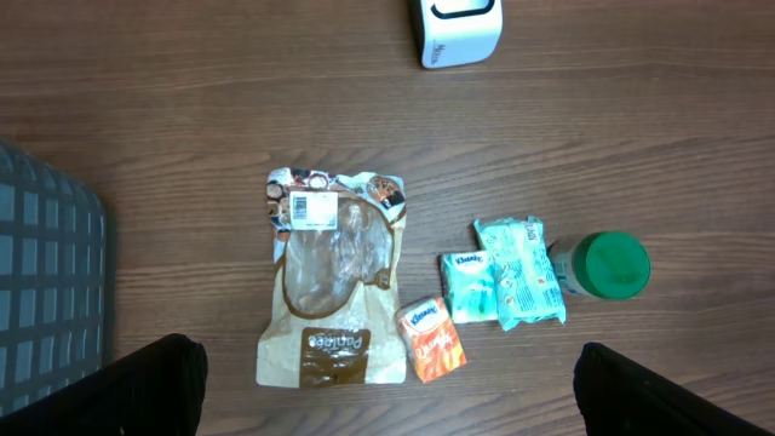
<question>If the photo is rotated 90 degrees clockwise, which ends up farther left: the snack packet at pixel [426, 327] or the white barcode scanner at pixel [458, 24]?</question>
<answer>the snack packet</answer>
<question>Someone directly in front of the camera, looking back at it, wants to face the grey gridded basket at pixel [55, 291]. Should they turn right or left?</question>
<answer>right</answer>
